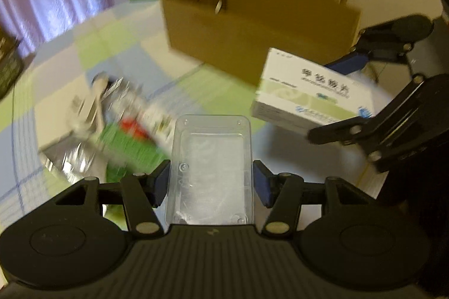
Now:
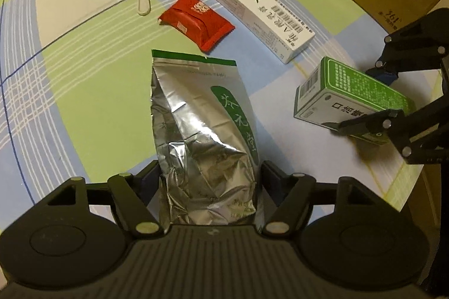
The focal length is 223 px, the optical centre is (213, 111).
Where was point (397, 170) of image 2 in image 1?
hidden
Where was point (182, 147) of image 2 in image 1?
hidden
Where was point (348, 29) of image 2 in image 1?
[262, 129]
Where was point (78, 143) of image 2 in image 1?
hidden
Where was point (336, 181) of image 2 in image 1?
hidden
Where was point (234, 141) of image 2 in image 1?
hidden
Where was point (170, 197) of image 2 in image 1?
hidden
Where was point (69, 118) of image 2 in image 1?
hidden
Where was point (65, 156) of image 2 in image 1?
hidden
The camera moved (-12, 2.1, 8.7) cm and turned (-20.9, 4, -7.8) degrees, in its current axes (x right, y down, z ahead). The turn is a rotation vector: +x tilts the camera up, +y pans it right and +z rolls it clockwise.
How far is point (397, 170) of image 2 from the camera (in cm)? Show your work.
Same point in image 1: hidden, so can't triangulate
Depth by eye ≈ 18.4 cm
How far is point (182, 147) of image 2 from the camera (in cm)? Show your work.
Same point in image 1: hidden, so can't triangulate
Depth by eye ≈ 12.6 cm
